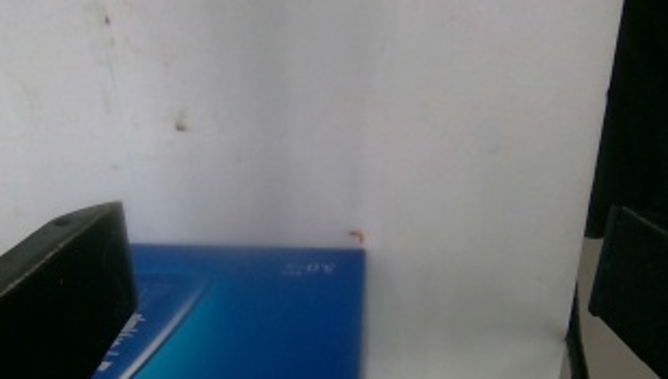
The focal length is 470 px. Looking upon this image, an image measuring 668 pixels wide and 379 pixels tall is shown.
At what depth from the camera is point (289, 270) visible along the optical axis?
0.956 ft

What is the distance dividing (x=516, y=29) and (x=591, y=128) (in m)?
0.07

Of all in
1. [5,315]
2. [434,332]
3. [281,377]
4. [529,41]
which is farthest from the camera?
[434,332]

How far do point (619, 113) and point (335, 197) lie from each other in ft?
0.75

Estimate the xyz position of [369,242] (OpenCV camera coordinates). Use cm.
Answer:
(2.4, 3.6, 31.5)

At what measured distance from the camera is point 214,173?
1.006 feet

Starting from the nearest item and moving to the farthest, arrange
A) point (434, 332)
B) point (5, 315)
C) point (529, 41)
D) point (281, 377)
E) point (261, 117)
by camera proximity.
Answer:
point (5, 315) → point (281, 377) → point (529, 41) → point (261, 117) → point (434, 332)

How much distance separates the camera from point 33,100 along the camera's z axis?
0.983ft

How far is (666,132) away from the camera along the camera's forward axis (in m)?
0.36

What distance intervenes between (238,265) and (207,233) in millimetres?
40

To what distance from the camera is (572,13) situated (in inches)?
10.16

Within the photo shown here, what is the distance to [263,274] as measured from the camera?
286mm

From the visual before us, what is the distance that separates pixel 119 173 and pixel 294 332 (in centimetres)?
17.1

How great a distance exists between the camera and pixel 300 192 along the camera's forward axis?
0.31 metres

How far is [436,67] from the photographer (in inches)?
10.75

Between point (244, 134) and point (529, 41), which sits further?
point (244, 134)

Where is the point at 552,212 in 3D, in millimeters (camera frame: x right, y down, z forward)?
(136, 14, 297)

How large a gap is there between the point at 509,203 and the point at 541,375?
0.14 metres

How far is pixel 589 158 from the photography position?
0.932 ft

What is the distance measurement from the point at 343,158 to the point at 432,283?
0.11 m

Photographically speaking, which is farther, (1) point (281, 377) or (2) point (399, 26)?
(2) point (399, 26)

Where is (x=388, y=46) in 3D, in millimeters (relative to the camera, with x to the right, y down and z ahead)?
(31, -82, 271)
